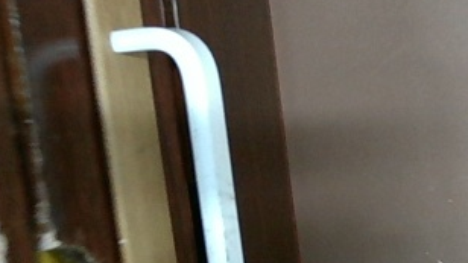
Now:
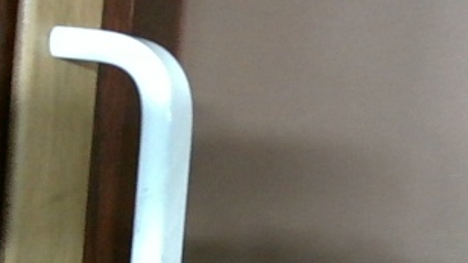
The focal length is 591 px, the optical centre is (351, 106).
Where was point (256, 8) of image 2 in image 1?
out of view
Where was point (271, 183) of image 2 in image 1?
[373, 118]
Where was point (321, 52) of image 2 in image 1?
out of view
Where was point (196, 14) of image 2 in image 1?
out of view
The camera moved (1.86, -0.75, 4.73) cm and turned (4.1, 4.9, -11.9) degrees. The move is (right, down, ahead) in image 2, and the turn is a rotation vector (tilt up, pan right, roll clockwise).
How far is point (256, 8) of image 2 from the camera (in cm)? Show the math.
Match in image 1: out of view, so can't triangulate
Depth by eye: about 28.6 cm
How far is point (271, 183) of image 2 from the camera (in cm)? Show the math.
Match in image 1: (373, 118)
Lens distortion: small
Corrected for the turn = (373, 118) rotated by (-4.1, -4.9, 11.9) degrees = (315, 159)
Shift in x = 315 - 271 = 44 px
Pixels from centre = 315 - 351 = -36 px
Depth = (focal length * move right - pixels from centre * move ahead) / shift = (591 * 1.86 - (-36) * 4.73) / 44 = (1099.26 - (-170.28)) / 44 = 1269.54 / 44 = 28.9 cm
